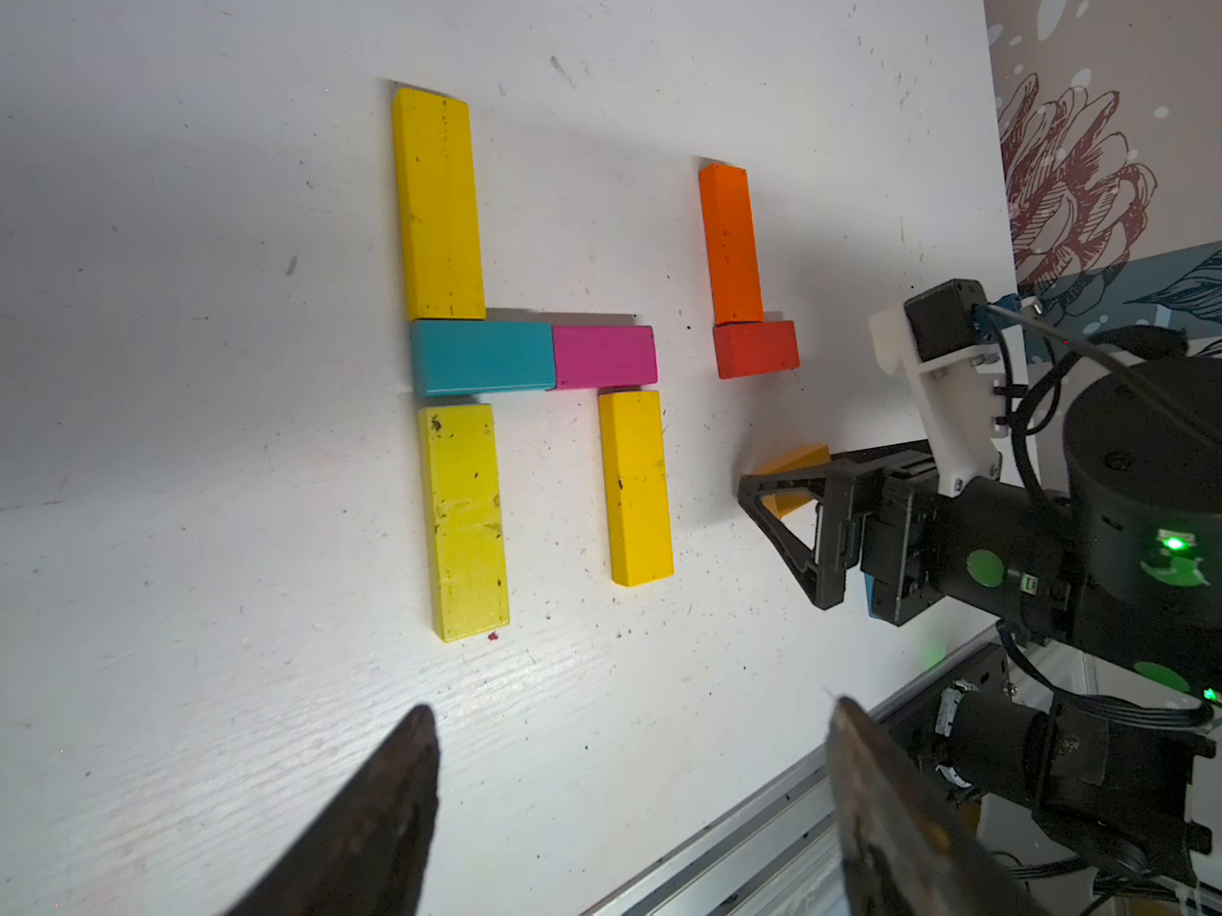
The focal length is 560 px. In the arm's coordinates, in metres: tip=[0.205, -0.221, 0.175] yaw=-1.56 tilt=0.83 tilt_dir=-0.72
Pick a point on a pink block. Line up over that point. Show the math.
Pink block: at (600, 355)
Going straight down, the gripper lands at: (395, 585)
Offset right in the picture ≈ 0.086 m
Offset up in the picture ≈ 0.096 m
Picture right, in the arm's axes = (cos(yaw), sin(yaw)) = (cos(-1.56), sin(-1.56)) = (0.011, -1.000)
Picture up, in the arm's axes = (-sin(yaw), cos(yaw)) = (1.000, 0.011)
Move = offset right × picture right + offset up × picture up = 0.086 × (0.011, -1.000) + 0.096 × (1.000, 0.011) = (0.097, -0.085) m
Target = tip + move = (0.205, -0.221) + (0.097, -0.085) = (0.302, -0.306) m
Length of the move = √(0.097² + (-0.085)²) = 0.129 m
Lined up before moving (within 0.02 m)? 0.129 ≥ 0.02, so no
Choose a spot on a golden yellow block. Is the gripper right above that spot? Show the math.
Golden yellow block: at (435, 163)
Going straight down, the gripper lands at: (395, 585)
Offset right in the picture ≈ 0.005 m
Offset up in the picture ≈ 0.162 m
Picture right, in the arm's axes = (cos(yaw), sin(yaw)) = (cos(-1.56), sin(-1.56)) = (0.011, -1.000)
Picture up, in the arm's axes = (-sin(yaw), cos(yaw)) = (1.000, 0.011)
Move = offset right × picture right + offset up × picture up = 0.005 × (0.011, -1.000) + 0.162 × (1.000, 0.011) = (0.162, -0.003) m
Target = tip + move = (0.205, -0.221) + (0.162, -0.003) = (0.367, -0.224) m
Length of the move = √(0.162² + (-0.003)²) = 0.162 m
Lined up (within 0.02 m)? 0.162 ≥ 0.02, so no
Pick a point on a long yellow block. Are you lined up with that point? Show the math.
Long yellow block: at (627, 411)
Going straight down, the gripper lands at: (395, 585)
Offset right in the picture ≈ 0.102 m
Offset up in the picture ≈ 0.072 m
Picture right, in the arm's axes = (cos(yaw), sin(yaw)) = (cos(-1.56), sin(-1.56)) = (0.011, -1.000)
Picture up, in the arm's axes = (-sin(yaw), cos(yaw)) = (1.000, 0.011)
Move = offset right × picture right + offset up × picture up = 0.102 × (0.011, -1.000) + 0.072 × (1.000, 0.011) = (0.073, -0.101) m
Target = tip + move = (0.205, -0.221) + (0.073, -0.101) = (0.278, -0.322) m
Length of the move = √(0.073² + (-0.101)²) = 0.125 m
Lined up (within 0.02 m)? 0.125 ≥ 0.02, so no
